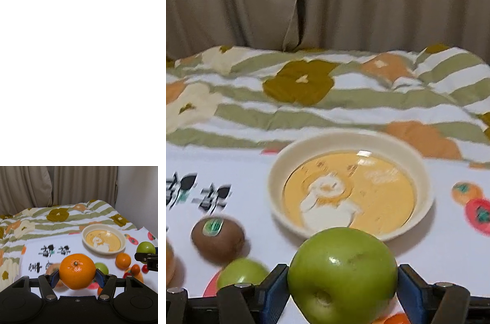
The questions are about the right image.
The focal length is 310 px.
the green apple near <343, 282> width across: 47 millimeters
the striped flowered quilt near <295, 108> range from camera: 898 millimeters
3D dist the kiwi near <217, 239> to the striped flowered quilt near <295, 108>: 678 millimeters
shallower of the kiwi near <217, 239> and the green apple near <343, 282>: The green apple
